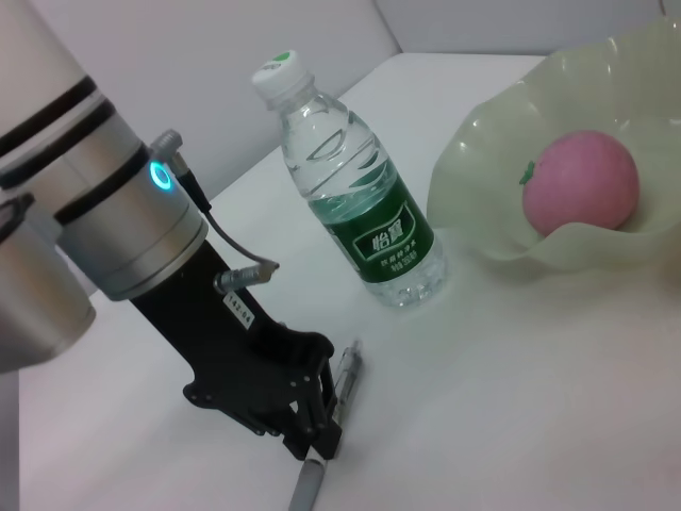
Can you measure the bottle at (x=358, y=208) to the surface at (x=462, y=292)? 9.1 centimetres
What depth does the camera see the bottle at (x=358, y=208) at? 38.8 centimetres
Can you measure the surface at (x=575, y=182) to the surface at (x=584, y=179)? 0.5 centimetres
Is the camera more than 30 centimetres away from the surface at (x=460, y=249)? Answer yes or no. Yes
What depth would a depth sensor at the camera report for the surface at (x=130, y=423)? 51.2 centimetres
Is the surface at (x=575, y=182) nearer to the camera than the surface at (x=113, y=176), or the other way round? The surface at (x=113, y=176)
